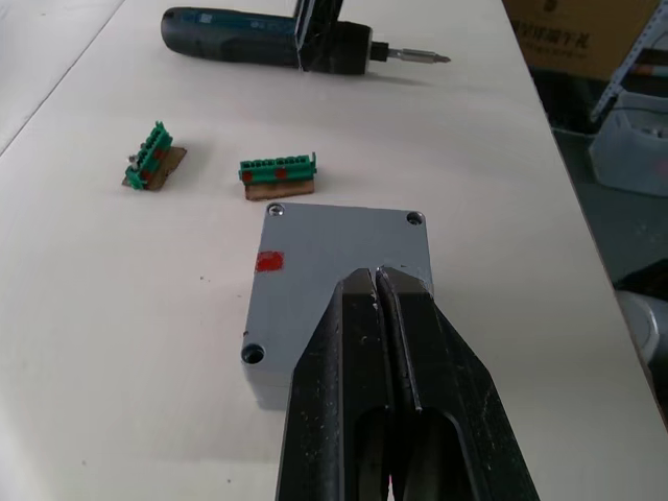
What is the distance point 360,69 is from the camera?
0.32 m

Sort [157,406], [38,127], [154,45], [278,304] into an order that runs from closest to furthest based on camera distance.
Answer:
[278,304]
[157,406]
[38,127]
[154,45]

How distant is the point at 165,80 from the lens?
1.092 feet

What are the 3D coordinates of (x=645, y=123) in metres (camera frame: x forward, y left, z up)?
(1.108, -0.848, 0.342)

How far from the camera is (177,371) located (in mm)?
195

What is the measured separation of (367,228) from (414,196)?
0.327ft

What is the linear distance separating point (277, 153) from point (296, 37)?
87mm

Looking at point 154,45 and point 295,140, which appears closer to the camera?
point 295,140

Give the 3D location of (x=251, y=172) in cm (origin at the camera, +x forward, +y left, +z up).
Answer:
(25.4, 5.2, 4.7)

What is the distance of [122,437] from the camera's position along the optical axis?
0.18 m

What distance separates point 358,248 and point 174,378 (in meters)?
0.11

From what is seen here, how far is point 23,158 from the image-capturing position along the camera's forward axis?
0.28 m

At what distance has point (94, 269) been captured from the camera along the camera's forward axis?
8.93 inches

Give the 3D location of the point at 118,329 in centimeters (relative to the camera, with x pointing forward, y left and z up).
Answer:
(20.7, 11.0, -4.1)

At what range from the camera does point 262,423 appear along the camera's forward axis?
18.3cm

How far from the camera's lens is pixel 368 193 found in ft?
0.88

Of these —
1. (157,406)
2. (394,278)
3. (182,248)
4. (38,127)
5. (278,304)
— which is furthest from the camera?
(38,127)

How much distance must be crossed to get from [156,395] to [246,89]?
241 mm

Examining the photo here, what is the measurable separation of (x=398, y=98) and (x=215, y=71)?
153 millimetres

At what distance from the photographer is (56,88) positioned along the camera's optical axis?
0.32 m

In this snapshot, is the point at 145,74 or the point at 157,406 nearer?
the point at 157,406

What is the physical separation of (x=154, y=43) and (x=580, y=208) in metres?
0.37

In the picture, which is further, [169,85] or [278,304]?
[169,85]
